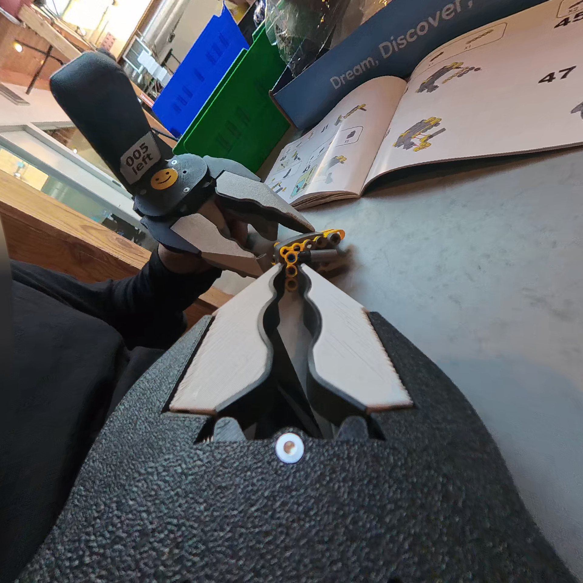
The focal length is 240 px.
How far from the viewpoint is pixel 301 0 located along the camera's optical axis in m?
0.243

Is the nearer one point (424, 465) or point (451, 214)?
point (424, 465)

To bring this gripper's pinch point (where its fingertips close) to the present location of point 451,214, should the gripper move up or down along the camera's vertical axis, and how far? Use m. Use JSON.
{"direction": "up", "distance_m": 0.028}

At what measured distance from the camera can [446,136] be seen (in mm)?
145

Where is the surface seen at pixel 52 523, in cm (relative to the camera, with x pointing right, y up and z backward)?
(-12.7, -12.3, -13.0)

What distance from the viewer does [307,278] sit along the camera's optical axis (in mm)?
119

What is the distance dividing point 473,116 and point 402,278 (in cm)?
10.5

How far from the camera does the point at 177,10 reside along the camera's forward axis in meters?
4.442

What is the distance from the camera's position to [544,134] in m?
0.117

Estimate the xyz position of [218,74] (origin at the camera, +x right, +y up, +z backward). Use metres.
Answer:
(-0.179, 0.535, -0.603)

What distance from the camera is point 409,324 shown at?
0.122m

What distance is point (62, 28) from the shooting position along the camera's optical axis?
3.822 m

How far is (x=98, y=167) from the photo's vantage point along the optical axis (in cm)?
438.5

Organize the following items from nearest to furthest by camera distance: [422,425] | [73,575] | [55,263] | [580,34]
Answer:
[73,575] → [422,425] → [580,34] → [55,263]

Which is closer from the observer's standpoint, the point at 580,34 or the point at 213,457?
the point at 213,457

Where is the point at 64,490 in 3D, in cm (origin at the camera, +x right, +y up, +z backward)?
(-13.2, -11.6, -14.2)

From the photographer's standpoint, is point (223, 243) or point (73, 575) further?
point (223, 243)

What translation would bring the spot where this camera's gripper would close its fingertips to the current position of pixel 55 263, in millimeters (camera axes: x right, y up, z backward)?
(-627, 60, -496)

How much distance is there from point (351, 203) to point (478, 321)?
5.11 inches

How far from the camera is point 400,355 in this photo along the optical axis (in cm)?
7.9

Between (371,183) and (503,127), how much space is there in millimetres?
80

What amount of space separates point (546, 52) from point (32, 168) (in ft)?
16.681

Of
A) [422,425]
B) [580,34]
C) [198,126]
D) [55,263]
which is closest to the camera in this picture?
[422,425]

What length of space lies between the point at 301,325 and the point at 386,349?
9.4cm

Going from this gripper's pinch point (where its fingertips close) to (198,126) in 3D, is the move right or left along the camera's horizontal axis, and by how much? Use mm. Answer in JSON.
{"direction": "left", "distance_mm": 125}

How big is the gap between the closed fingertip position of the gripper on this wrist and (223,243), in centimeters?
6.6

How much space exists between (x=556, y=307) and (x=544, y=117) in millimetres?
100
